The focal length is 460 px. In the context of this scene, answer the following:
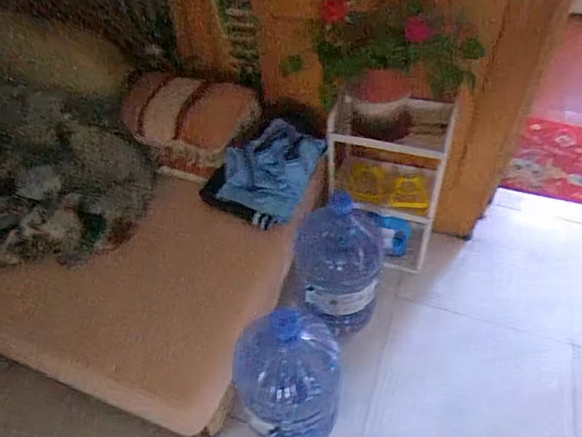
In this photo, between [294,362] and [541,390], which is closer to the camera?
[294,362]

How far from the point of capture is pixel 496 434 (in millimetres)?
1284

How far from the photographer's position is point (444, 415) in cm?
131.5

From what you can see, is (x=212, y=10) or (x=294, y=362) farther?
(x=212, y=10)

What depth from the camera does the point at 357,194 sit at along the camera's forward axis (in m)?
1.385

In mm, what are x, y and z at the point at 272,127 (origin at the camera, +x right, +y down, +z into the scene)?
(-52, -256, 1298)

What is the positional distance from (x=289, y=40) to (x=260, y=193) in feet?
1.287

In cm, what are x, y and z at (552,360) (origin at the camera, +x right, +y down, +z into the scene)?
(74.5, 40.4, 132.2)

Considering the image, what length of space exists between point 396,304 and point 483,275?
0.306 meters

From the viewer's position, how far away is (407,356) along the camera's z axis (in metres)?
1.366

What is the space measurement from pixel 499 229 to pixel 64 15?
146.3 cm

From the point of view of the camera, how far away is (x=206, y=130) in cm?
129.4

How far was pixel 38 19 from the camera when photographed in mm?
1197

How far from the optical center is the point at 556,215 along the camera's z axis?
5.416ft

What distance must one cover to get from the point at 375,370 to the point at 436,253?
17.62 inches

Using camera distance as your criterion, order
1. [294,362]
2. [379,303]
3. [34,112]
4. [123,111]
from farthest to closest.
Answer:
[379,303]
[123,111]
[34,112]
[294,362]

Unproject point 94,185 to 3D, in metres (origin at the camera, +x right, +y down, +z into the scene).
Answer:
(-0.505, -0.083, 1.190)

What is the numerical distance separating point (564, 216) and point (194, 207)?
129.3cm

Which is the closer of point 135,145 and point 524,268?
point 135,145

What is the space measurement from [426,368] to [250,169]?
2.538 feet

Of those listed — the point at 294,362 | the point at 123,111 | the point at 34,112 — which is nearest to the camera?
the point at 294,362

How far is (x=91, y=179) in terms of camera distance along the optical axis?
3.919 feet

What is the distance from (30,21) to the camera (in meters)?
1.196
